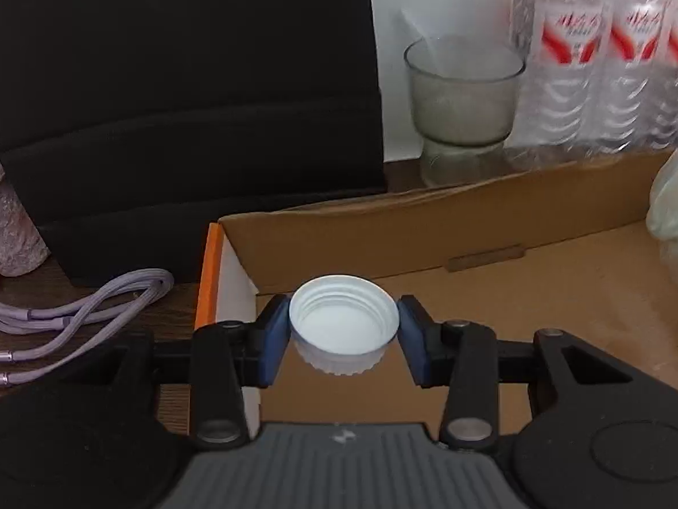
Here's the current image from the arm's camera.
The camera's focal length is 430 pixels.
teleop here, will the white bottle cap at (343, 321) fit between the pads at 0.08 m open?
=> yes
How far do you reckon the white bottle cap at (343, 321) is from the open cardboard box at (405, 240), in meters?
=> I'd say 0.133 m.
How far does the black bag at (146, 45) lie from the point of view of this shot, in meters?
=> 0.187 m or so.
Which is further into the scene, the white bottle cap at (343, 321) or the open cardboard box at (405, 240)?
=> Looks like the open cardboard box.
